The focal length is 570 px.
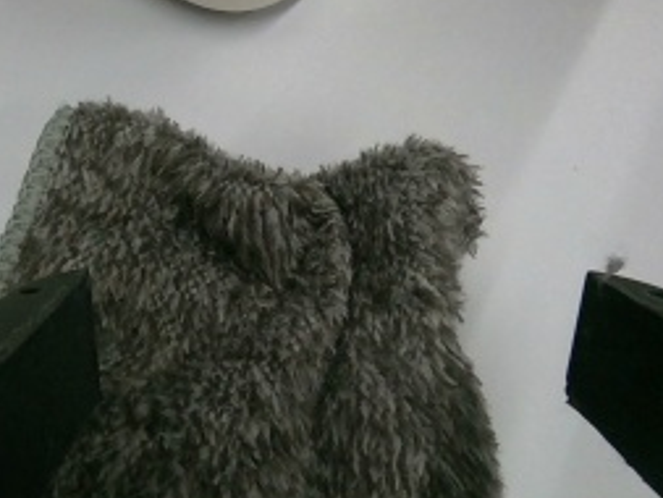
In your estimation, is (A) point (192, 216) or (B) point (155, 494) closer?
(B) point (155, 494)

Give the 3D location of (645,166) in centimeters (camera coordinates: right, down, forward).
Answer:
(10.7, -2.8, 20.5)

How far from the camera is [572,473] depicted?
0.493 feet

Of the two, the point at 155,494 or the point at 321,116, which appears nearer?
the point at 155,494

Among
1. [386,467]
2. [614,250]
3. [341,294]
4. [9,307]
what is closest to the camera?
[9,307]

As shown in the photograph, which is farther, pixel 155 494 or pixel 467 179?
pixel 467 179

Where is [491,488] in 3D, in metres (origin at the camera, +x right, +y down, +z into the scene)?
(0.029, 0.044, 0.106)

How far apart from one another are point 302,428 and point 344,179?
2.43 inches

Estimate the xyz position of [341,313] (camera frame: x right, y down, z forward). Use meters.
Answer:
(0.002, 0.013, 0.119)

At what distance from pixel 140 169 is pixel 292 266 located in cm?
4.2

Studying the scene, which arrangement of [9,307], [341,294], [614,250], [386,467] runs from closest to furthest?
[9,307], [386,467], [341,294], [614,250]

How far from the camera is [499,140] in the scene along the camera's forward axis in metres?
0.197

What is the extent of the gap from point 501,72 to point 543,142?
0.032m

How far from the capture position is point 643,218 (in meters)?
0.194

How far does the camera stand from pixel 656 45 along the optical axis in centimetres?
23.5

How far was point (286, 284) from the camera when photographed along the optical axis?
132 mm

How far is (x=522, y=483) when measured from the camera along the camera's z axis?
0.147 m

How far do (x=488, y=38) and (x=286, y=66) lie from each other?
0.079m

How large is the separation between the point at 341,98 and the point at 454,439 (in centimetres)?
12.3

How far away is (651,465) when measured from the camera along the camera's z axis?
82 millimetres

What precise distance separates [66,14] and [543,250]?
17.3 centimetres

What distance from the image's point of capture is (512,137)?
19.8 cm

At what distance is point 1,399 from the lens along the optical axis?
6.2 centimetres
